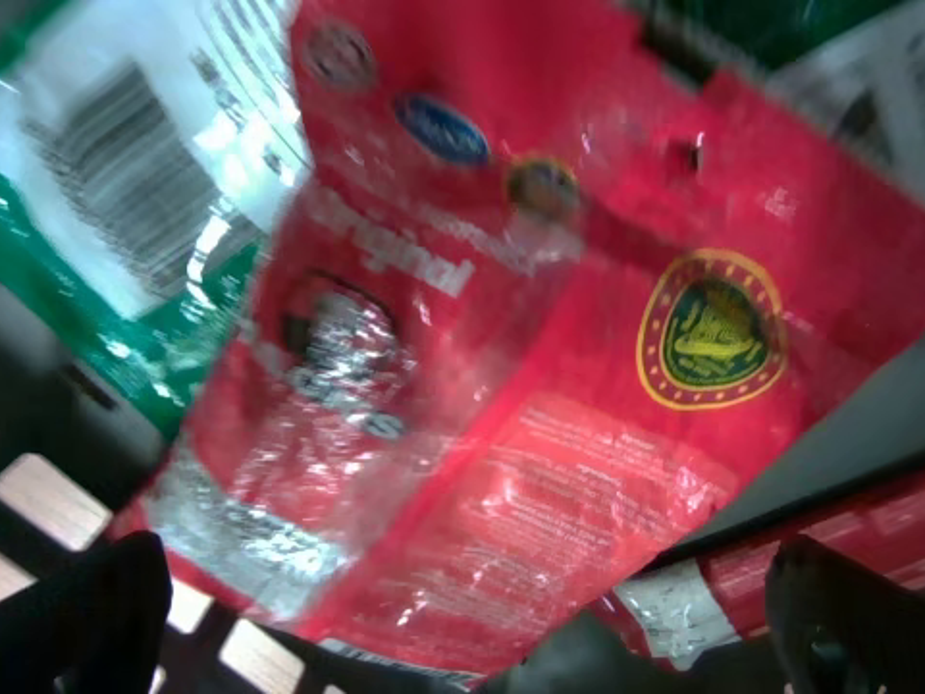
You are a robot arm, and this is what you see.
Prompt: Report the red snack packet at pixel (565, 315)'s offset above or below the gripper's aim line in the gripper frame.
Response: 3.4 cm up.

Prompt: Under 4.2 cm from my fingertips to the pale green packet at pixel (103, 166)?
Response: No.

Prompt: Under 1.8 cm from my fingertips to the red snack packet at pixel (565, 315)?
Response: No.

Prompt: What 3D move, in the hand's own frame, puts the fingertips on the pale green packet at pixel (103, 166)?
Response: 6.7 cm left; 5.1 cm up; 5.0 cm forward.

